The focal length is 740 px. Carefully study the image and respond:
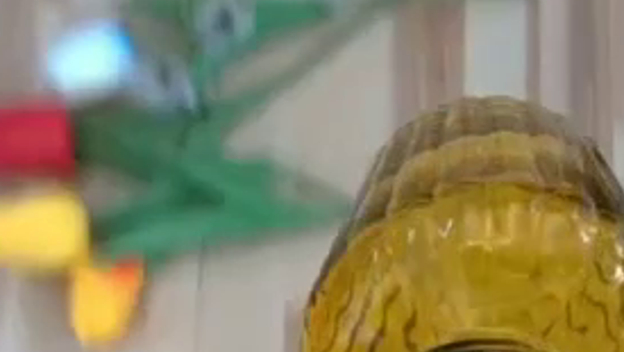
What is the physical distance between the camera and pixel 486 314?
0.10 metres

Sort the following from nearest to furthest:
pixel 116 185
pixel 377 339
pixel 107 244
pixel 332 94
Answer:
pixel 377 339 → pixel 107 244 → pixel 116 185 → pixel 332 94

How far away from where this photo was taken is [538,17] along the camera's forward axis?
0.43m

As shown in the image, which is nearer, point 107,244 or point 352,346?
point 352,346

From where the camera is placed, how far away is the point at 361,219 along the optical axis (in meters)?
0.12

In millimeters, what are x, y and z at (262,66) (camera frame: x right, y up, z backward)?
(-26, 55, -393)

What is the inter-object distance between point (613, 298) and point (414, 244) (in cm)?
2.9

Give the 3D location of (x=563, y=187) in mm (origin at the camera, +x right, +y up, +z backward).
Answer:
(38, -2, -111)

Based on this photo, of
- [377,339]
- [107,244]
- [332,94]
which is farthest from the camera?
[332,94]

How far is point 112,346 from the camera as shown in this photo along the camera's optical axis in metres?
0.34

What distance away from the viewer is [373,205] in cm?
12.1

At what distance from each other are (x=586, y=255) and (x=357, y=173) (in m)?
0.28

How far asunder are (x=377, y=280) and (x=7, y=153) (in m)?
0.27

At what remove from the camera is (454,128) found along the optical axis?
0.448 ft

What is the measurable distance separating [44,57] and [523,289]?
33.0 centimetres

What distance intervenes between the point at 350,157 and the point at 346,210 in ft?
0.09

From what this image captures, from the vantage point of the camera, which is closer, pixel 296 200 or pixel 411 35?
pixel 296 200

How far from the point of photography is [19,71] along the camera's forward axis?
37.5 centimetres

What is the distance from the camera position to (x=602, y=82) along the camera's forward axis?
0.42 metres

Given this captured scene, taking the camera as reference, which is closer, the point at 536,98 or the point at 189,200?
the point at 189,200

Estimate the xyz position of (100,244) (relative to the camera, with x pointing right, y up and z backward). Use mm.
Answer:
(-93, -30, -325)

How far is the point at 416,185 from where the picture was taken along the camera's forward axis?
0.12 m

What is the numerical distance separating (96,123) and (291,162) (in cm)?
9.6
